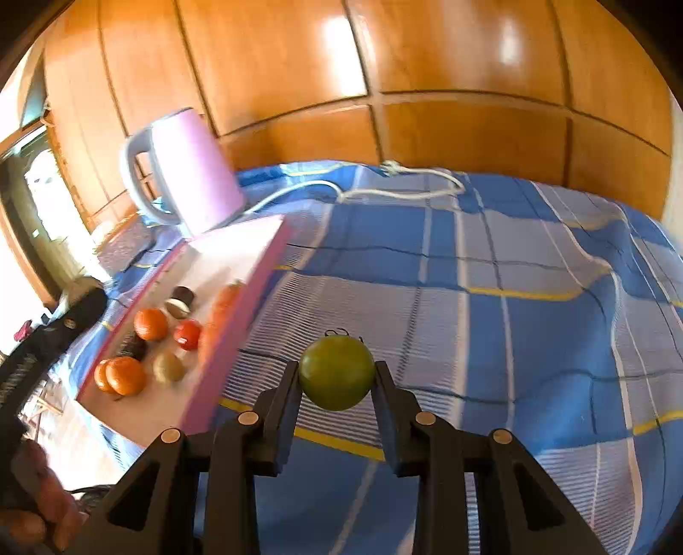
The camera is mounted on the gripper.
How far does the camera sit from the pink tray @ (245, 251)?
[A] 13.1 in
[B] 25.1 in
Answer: A
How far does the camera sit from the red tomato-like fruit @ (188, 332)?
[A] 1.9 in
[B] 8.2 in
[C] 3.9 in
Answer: B
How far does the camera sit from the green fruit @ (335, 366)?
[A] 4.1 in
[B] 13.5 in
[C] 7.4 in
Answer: A
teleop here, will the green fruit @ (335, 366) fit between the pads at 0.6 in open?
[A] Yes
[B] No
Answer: B
